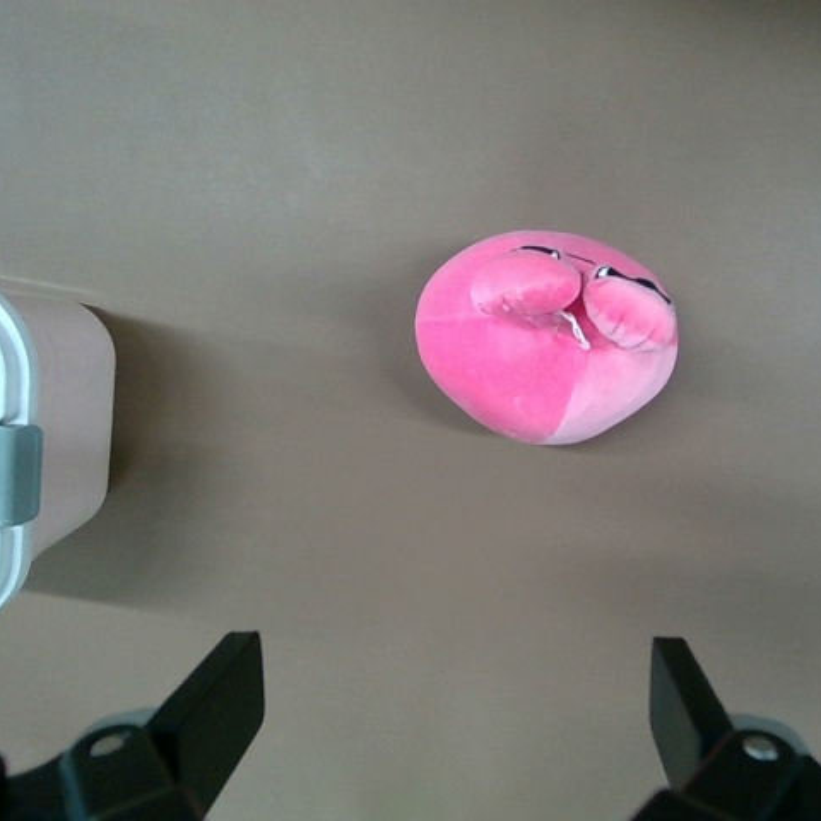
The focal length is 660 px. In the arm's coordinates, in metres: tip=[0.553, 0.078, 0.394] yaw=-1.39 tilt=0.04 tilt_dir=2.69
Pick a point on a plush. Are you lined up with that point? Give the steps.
Plush: pixel (546, 332)
Where the gripper would land: (500, 416)
Gap right in the picture ≈ 0.031 m
Gap up in the picture ≈ 0.073 m
Picture right, in the arm's axes = (cos(yaw), sin(yaw)) = (cos(-1.39), sin(-1.39)) = (0.180, -0.984)
Picture up, in the arm's axes = (-sin(yaw), cos(yaw)) = (0.984, 0.180)
Move = gap right × picture right + gap up × picture up = 0.031 × (0.180, -0.984) + 0.073 × (0.984, 0.180) = (0.077, -0.017) m
Goal = tip + move = (0.553, 0.078) + (0.077, -0.017) = (0.630, 0.061) m
Distance to move = √(0.077² + (-0.017)²) = 0.079 m
Lined up (within 0.02 m)? 0.079 ≥ 0.02, so no
